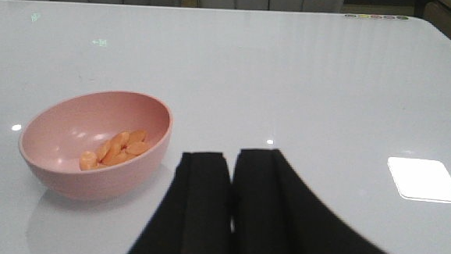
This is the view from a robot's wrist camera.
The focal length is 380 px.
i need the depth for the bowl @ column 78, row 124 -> The distance between the lens and the bowl @ column 78, row 124 is 39.6 centimetres.
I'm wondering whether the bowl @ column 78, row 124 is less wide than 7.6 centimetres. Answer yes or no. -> no
